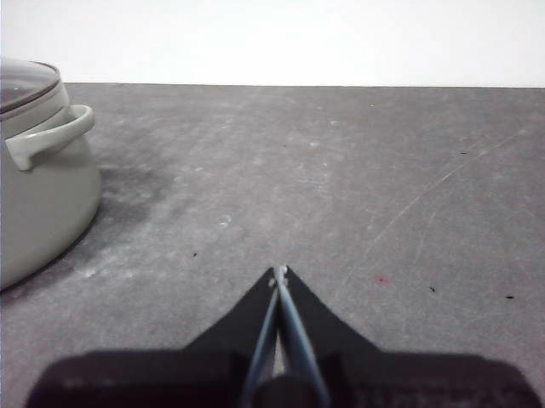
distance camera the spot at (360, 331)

0.259 m.

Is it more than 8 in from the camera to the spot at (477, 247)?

Yes.

